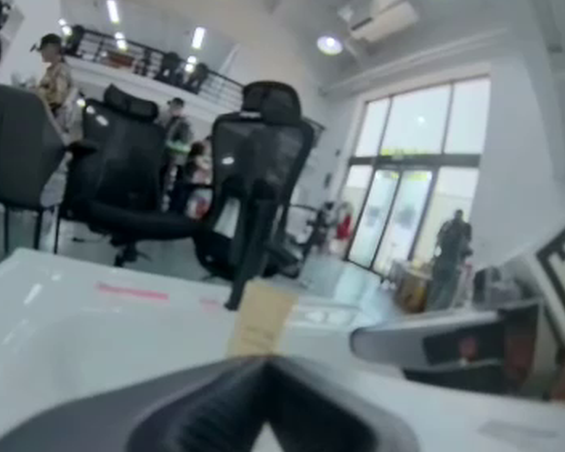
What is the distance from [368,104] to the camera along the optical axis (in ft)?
18.211

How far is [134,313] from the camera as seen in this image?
0.258 m

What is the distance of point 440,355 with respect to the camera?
0.128m

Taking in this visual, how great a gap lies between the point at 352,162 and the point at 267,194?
17.004 feet

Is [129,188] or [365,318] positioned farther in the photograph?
[129,188]

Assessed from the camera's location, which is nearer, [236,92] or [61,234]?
[61,234]

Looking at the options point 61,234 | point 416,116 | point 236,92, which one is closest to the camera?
point 61,234

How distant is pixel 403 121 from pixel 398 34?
1.890 m

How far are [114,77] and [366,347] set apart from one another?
609.2 centimetres

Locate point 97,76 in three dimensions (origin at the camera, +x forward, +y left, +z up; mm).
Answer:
(3732, 3759, 3172)

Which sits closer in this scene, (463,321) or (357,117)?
(463,321)

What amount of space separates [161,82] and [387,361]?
5.992m

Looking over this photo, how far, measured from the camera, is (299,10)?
4.370 meters

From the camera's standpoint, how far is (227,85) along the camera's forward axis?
205.93 inches

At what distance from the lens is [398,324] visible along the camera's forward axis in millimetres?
153

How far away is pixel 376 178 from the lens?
16.683 feet

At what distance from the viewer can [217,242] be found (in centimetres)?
96.9

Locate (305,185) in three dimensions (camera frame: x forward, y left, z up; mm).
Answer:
(6005, -587, 1026)

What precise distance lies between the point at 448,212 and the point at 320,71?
455.0 cm

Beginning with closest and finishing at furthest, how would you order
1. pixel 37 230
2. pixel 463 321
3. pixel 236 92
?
pixel 463 321, pixel 37 230, pixel 236 92

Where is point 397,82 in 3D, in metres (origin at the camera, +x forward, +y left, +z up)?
(4.509, -2.459, 3.041)

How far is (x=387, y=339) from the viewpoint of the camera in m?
0.149

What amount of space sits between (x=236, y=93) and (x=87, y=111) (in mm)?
5110
